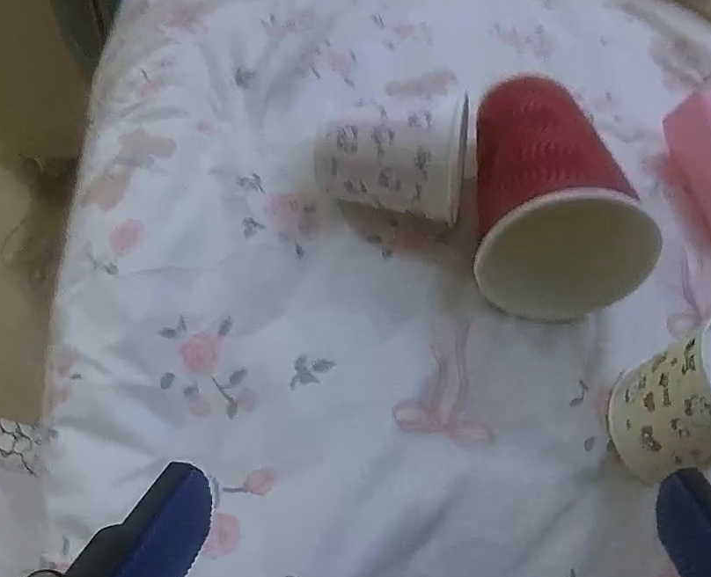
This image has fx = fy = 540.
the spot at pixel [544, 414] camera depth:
23.7 centimeters
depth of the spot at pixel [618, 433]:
22.4 centimeters
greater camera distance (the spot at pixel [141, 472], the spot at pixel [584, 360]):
the spot at pixel [584, 360]
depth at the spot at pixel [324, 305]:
26.4 centimeters
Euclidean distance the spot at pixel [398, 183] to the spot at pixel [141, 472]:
17.6 centimeters
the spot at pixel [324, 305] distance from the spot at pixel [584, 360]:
13.3 centimeters
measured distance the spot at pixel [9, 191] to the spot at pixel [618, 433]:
114.0 centimeters
